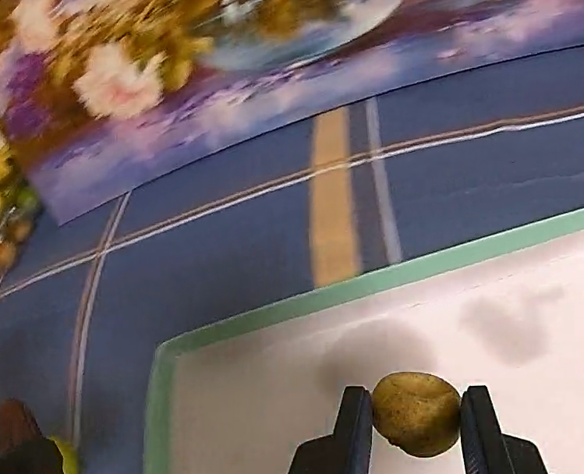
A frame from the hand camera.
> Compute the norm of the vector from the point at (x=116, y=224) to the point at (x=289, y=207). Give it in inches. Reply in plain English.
About 7.2 in, straight-line.
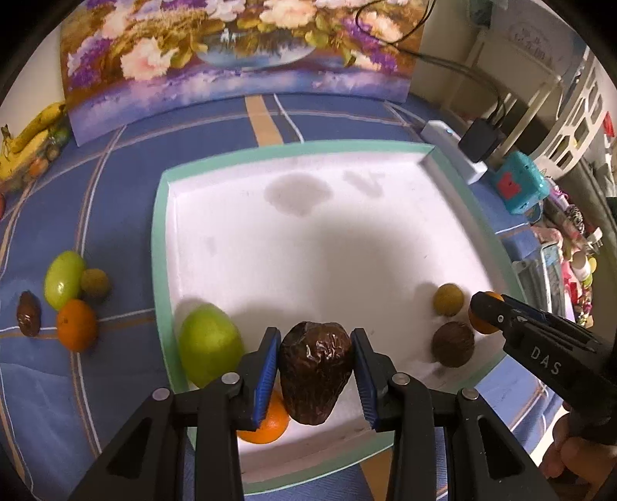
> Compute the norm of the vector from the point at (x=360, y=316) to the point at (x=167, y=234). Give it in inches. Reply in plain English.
About 6.0 in, straight-line.
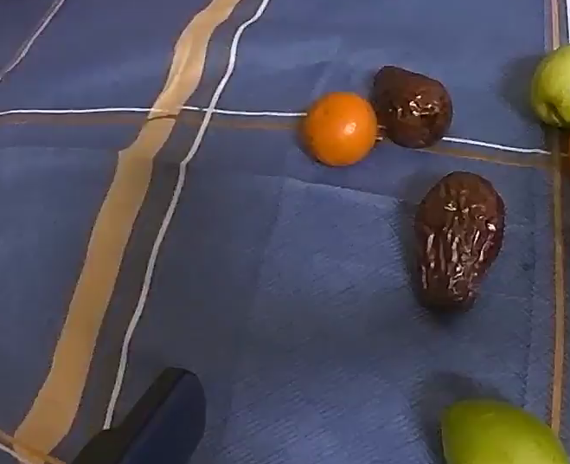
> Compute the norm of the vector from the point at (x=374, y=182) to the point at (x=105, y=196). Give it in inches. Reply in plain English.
About 5.9 in, straight-line.
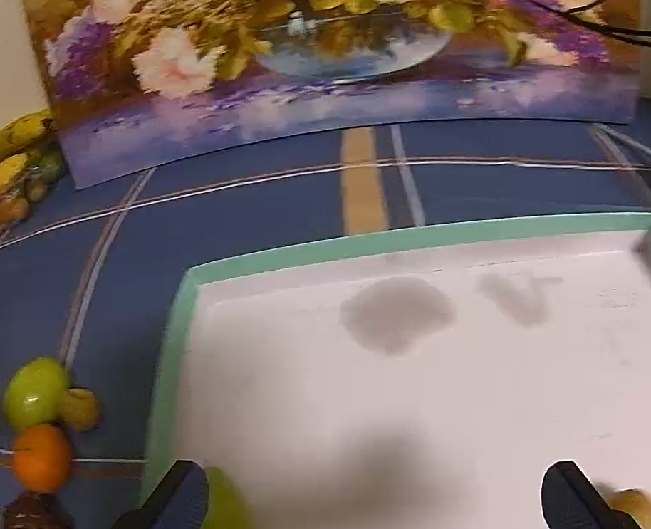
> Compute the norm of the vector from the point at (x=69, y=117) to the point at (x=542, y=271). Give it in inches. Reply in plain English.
About 17.5 in, straight-line.
